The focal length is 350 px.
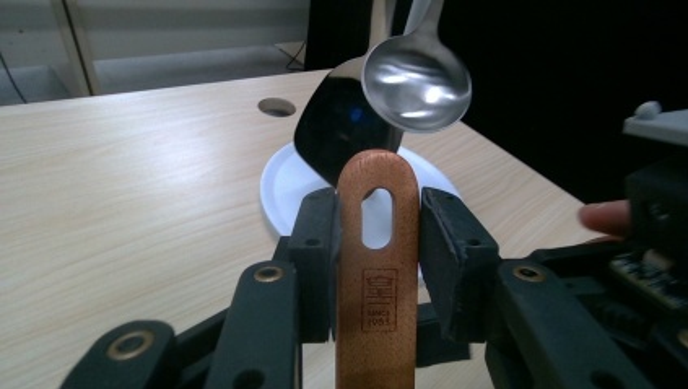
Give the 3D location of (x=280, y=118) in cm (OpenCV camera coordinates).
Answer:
(-7.8, -9.4, 43.4)

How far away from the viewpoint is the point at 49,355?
0.653ft

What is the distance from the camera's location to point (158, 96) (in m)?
0.415

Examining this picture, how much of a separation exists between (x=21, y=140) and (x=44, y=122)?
1.28 inches

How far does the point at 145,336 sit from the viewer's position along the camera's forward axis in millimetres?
57

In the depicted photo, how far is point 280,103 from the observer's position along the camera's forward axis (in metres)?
0.463

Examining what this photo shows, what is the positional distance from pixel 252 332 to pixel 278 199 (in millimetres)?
267

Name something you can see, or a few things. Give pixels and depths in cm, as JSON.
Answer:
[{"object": "ladle", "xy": [417, 77], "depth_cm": 21.5}]

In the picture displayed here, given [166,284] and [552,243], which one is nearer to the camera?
[166,284]

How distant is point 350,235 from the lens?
0.090m

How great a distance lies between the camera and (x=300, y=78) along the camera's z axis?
1.740ft

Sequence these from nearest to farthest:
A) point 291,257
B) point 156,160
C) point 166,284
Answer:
point 291,257 → point 166,284 → point 156,160

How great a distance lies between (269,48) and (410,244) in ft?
6.849

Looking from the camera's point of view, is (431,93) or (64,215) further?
(64,215)

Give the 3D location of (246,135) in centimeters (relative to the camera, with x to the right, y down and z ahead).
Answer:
(-10.9, -6.5, 39.3)

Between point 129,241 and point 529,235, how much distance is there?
37.1 centimetres

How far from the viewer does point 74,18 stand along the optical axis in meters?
1.114

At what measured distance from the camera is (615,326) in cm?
9.2
